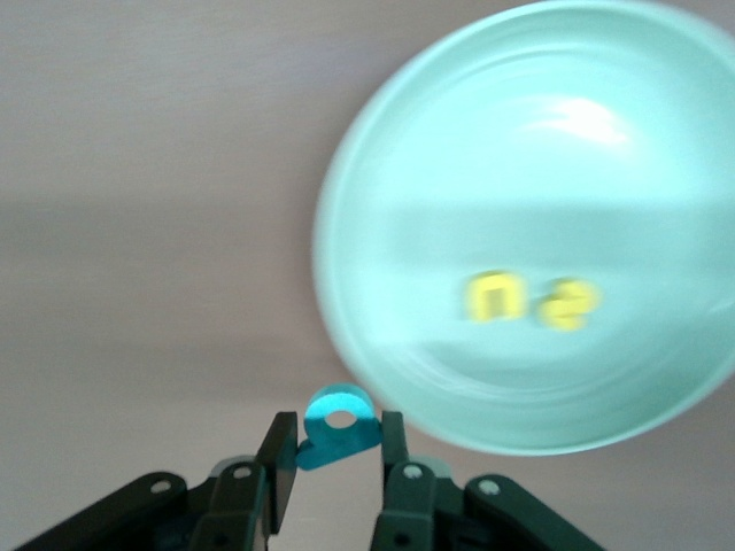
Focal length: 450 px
Seen from the camera, the green plate at (x=459, y=172) lies at a depth of 201 millimeters.
A string stretched from the surface at (x=237, y=397) to the green plate at (x=459, y=172) would measure 171 millimeters.
The surface at (x=487, y=70) sits 181 millimeters from the camera.
In this photo, of the surface at (x=686, y=429) and the surface at (x=618, y=196), the one closer to the camera is the surface at (x=618, y=196).
